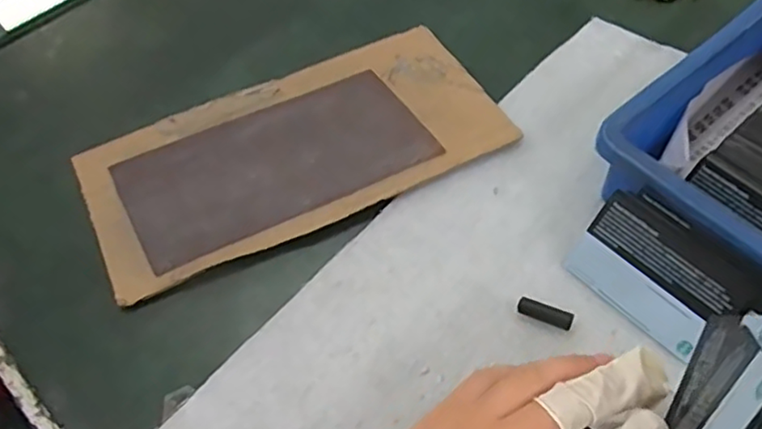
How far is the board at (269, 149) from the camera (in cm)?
42.2
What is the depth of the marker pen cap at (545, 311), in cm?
34.8
